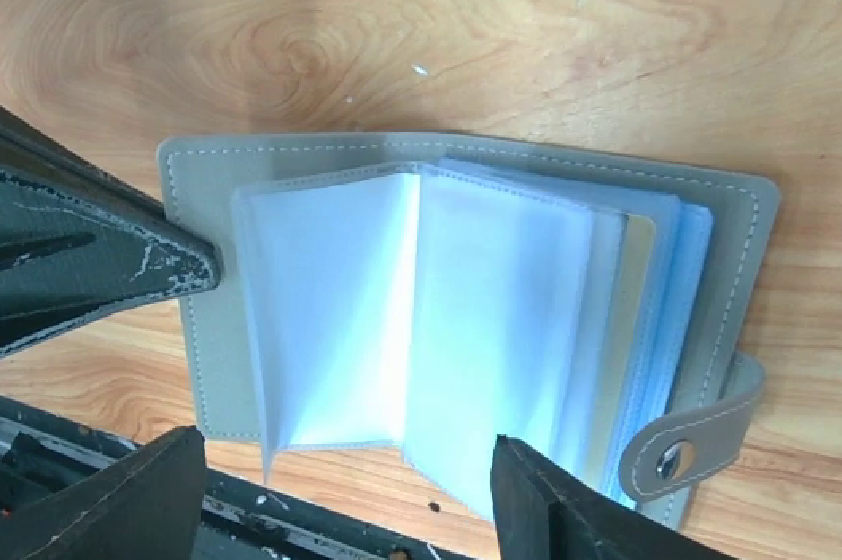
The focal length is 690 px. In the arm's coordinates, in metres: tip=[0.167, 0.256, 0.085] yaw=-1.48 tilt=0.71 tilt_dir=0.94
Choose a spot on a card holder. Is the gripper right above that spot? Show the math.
Card holder: at (685, 446)
Going straight down, the gripper lands at: (468, 349)
Gap right in the image ~ 0.062 m
Gap up in the image ~ -0.001 m
Image right, in the arm's axes = (cos(yaw), sin(yaw)) = (cos(-1.48), sin(-1.48)) = (0.091, -0.996)
Image up, in the arm's axes = (-sin(yaw), cos(yaw)) = (0.996, 0.091)
Move = gap right * image right + gap up * image up = 0.062 * (0.091, -0.996) + (-0.001) * (0.996, 0.091) = (0.005, -0.062) m
New position = tip + move = (0.167, 0.256) + (0.005, -0.062) = (0.172, 0.194) m
Length of the move = sqrt(0.005**2 + (-0.062)**2) = 0.062 m
Lined up (within 0.02 m)? 0.062 >= 0.02, so no
